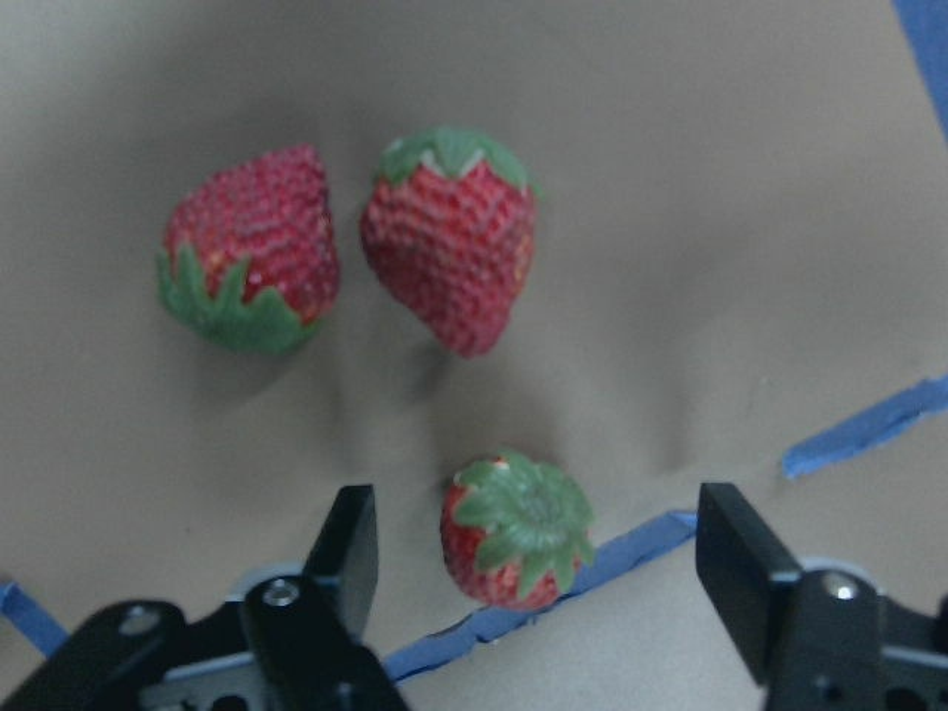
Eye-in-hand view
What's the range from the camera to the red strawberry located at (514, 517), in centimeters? around 13.4 cm
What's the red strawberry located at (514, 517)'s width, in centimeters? around 3.1 cm
